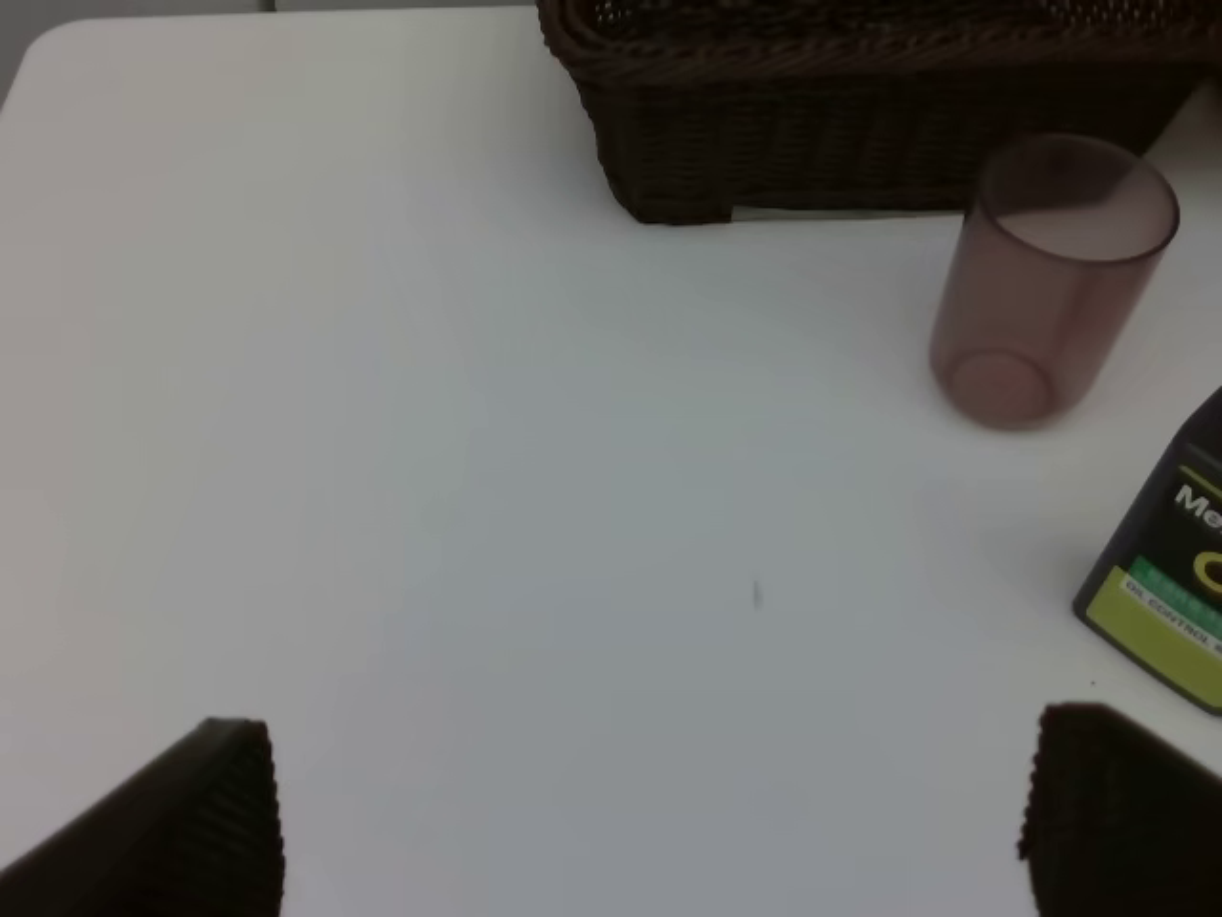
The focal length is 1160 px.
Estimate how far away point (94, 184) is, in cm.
58.8
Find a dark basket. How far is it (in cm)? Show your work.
Position in the image: (860, 115)
Endpoints: (587, 112), (1177, 112)
Apparent size = 1177 - 587 = 590 px
Physical size ~ 25.2 cm
Distance = focal length * physical size / apparent size = 1160 * 25.2 / 590 = 49.5 cm
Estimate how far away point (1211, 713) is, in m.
0.395
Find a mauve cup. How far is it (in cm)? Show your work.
Position in the image: (1051, 277)
Endpoints: (962, 411), (1110, 144)
Apparent size = sqrt((1110 - 962)**2 + (411 - 144)**2) = 305 px
Physical size ~ 11.5 cm
Distance = focal length * physical size / apparent size = 1160 * 11.5 / 305 = 43.7 cm
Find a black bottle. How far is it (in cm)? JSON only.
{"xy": [1169, 595], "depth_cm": 37.6}
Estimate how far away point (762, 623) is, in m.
0.420
